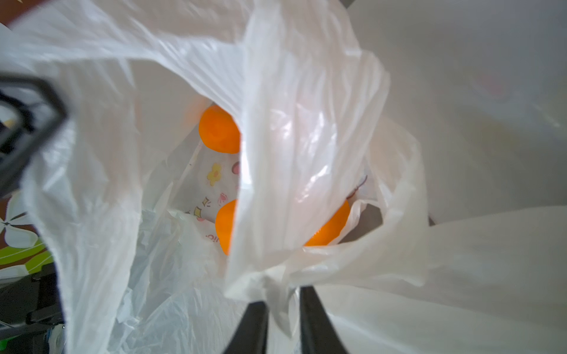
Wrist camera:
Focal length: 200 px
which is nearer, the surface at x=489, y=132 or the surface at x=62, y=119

the surface at x=62, y=119

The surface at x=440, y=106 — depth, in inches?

about 7.2 in

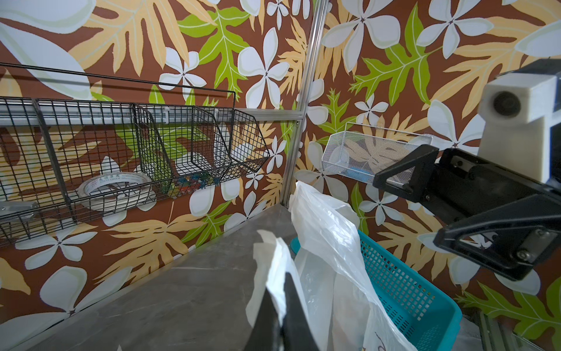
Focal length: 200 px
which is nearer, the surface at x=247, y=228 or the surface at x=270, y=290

the surface at x=270, y=290

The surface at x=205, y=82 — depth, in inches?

about 18.2 in

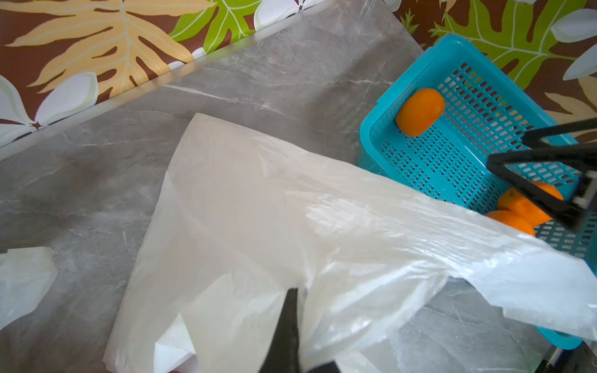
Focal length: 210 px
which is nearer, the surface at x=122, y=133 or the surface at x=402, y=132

the surface at x=122, y=133

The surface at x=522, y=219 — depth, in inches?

about 12.6 in

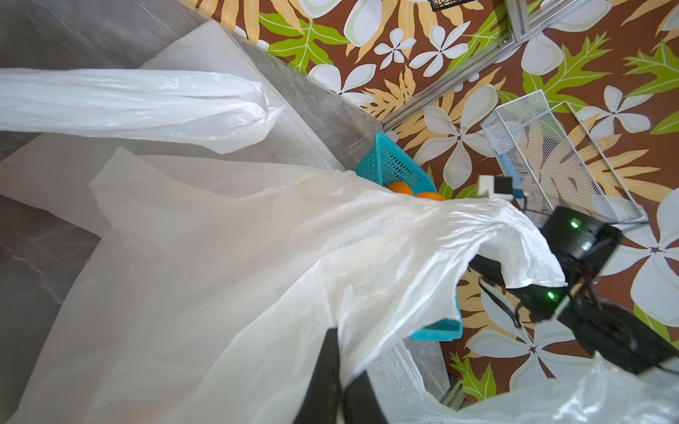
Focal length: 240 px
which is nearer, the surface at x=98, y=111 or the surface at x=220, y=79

the surface at x=98, y=111

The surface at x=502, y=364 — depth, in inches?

about 21.9 in

